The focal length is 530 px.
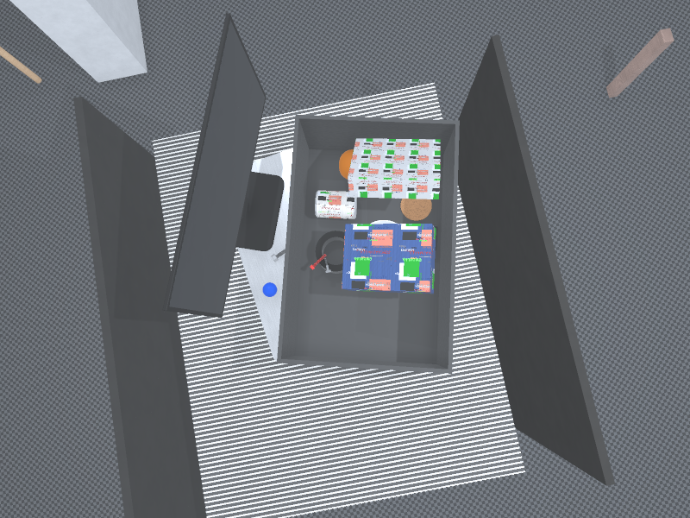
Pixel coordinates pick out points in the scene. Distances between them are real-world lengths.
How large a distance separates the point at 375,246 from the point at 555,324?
48.8 cm

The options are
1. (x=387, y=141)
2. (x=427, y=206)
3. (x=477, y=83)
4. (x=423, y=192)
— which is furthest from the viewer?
(x=477, y=83)

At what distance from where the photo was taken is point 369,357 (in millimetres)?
1428

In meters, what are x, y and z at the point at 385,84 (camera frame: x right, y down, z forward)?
(0.173, -0.752, 2.291)

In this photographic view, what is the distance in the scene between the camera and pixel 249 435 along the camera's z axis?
4.657 feet

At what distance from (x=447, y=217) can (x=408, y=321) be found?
29.9 cm

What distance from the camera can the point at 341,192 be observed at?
143.8 cm

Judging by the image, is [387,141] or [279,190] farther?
[279,190]

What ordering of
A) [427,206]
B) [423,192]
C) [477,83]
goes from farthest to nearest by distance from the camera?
[477,83] → [427,206] → [423,192]

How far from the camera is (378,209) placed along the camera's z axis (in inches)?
58.48

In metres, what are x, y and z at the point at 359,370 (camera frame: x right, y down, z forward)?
(0.038, 0.300, 1.430)

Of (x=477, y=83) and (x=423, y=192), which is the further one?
(x=477, y=83)

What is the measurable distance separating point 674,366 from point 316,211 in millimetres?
1593

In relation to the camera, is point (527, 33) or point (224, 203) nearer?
point (224, 203)

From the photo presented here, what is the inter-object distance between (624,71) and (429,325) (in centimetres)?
141.3

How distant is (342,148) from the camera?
4.925 feet

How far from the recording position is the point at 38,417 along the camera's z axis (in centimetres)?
215.8

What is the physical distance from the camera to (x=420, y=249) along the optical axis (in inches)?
49.20

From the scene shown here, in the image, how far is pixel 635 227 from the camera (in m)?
2.150

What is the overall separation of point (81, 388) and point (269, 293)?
1.216 meters

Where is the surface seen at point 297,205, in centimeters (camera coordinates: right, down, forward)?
(-12.1, -13.4, 134.8)

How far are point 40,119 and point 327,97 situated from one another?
1.268m

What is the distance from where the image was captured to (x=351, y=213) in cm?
142.5
